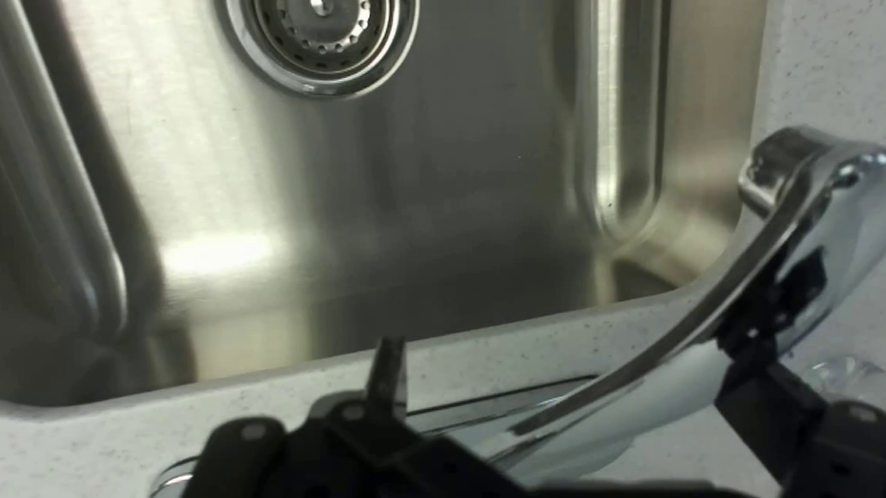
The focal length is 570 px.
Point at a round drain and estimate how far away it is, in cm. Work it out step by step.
Location: (328, 45)
Endpoints: (243, 48), (407, 48)
Span in pixels = 407 − 243 = 164 px
True span ≈ 10.3 cm
Distance = focal length × true span ÷ span in pixels = 570 × 10.3 ÷ 164 = 35.8 cm
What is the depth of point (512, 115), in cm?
39.5
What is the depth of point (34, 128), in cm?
32.8
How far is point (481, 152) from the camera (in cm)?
40.1
